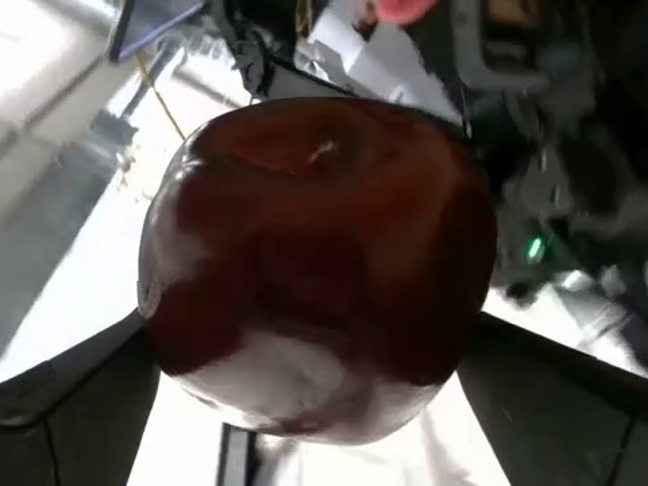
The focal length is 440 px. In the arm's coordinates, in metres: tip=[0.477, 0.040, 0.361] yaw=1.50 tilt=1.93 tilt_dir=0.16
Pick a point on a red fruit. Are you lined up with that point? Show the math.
Red fruit: pixel (317, 255)
Going straight down, the gripper lands at: (459, 189)
Error right in the image ~ -0.021 m
Error up in the image ~ 0.014 m (measured in the arm's xy plane; from this camera angle, the point appears below the landing spot)
Image right, in the arm's axes = (cos(yaw), sin(yaw)) = (cos(1.50), sin(1.50)) = (0.071, 0.997)
Image up, in the arm's axes = (-sin(yaw), cos(yaw)) = (-0.997, 0.071)
Move = error right * image right + error up * image up = -0.021 * (0.071, 0.997) + 0.014 * (-0.997, 0.071) = (-0.015, -0.020) m
Goal = tip + move = (0.477, 0.040) + (-0.015, -0.020) = (0.462, 0.020) m
Length of the move = sqrt((-0.015)**2 + (-0.020)**2) = 0.025 m
Lined up (within 0.02 m)? 0.025 >= 0.02, so no
